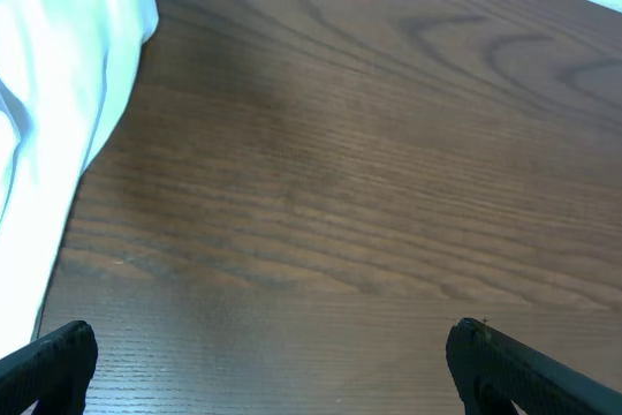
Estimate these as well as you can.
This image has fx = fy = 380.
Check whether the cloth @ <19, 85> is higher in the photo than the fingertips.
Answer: Yes.
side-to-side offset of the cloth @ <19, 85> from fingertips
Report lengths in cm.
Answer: Looks like 15 cm left.
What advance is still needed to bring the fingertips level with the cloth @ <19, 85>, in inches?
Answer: Approximately 6 in.
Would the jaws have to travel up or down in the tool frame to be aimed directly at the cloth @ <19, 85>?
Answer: It's up in the gripper's frame.
